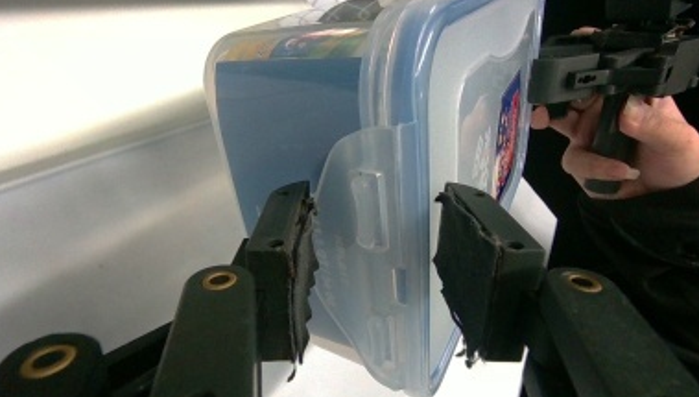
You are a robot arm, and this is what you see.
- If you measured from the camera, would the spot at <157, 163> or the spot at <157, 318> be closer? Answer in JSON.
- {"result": "spot at <157, 318>"}
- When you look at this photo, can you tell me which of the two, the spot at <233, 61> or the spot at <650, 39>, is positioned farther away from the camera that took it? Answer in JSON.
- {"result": "spot at <650, 39>"}
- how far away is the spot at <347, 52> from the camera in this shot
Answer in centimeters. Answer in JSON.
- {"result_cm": 9.6}
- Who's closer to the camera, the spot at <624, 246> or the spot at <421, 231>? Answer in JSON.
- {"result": "spot at <421, 231>"}
